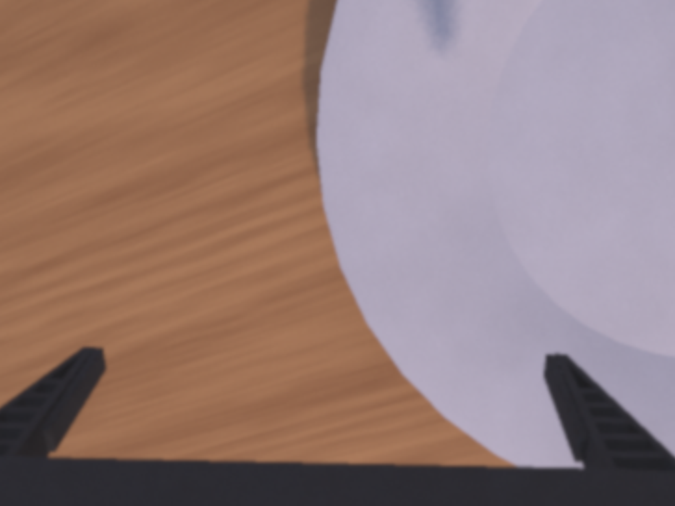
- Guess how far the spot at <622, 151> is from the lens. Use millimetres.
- Depth: 192 millimetres.
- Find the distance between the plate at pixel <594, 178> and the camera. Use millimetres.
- Estimated at 196 millimetres.
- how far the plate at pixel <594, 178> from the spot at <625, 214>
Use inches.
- I'd say 0.5 inches.
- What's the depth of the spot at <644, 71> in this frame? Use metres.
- 0.185 metres or so.
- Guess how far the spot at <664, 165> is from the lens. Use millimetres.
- Maybe 191 millimetres.
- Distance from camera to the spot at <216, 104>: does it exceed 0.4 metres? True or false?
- False.
